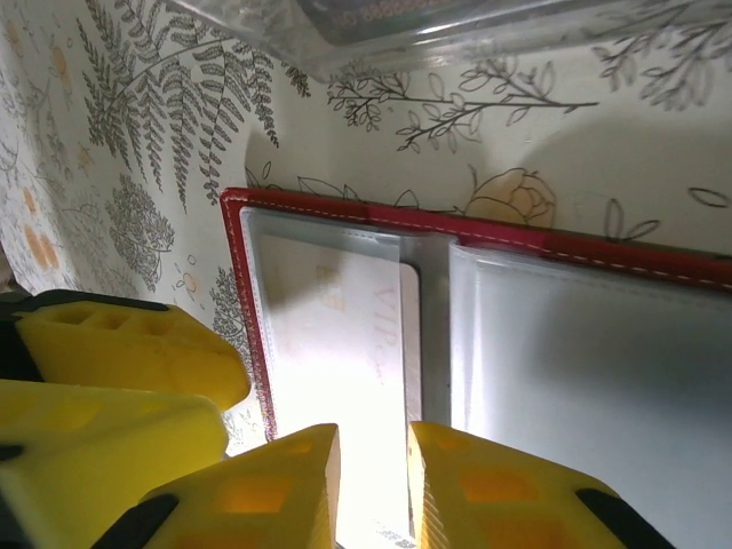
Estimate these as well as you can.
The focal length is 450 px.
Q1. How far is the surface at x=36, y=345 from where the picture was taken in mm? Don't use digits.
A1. one hundred twenty-three millimetres

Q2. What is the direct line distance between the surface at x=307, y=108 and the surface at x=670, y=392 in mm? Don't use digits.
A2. ninety-nine millimetres

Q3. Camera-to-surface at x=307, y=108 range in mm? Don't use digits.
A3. one hundred thirteen millimetres

